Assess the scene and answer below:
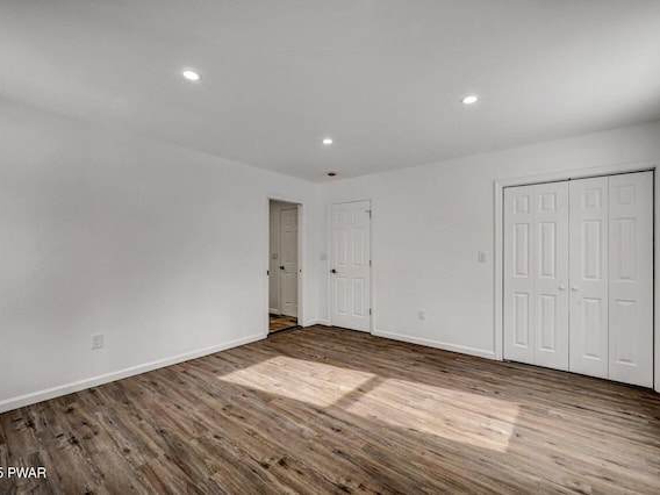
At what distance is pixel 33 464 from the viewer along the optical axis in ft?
6.32

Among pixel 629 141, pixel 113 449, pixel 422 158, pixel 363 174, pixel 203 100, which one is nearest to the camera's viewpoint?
pixel 113 449

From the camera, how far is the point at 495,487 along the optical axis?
1698 millimetres

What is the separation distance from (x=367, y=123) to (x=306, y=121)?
59 cm

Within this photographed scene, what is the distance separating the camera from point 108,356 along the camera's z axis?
3096 mm

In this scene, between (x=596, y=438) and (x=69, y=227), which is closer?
(x=596, y=438)

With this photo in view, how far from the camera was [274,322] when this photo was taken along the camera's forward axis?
18.8ft

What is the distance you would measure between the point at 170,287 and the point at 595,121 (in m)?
4.67

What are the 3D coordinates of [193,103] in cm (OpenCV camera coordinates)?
(-113, -119, 258)

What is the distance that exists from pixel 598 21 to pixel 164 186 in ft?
12.6

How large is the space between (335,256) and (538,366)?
318 centimetres

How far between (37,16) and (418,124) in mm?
2742

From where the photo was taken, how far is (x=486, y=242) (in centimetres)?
380

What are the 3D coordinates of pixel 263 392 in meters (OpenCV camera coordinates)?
(-0.62, 1.34, 2.88)

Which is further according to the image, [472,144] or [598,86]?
[472,144]

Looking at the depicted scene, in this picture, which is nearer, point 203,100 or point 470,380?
point 203,100

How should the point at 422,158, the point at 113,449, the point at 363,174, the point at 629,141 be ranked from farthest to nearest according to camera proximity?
the point at 363,174, the point at 422,158, the point at 629,141, the point at 113,449

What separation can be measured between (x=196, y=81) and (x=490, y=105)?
7.61ft

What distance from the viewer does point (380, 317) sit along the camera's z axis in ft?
15.6

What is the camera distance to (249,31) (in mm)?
1730

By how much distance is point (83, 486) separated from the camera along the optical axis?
174 cm

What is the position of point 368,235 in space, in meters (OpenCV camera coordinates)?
(0.62, -0.19, 4.94)

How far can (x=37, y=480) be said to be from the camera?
1.79 meters
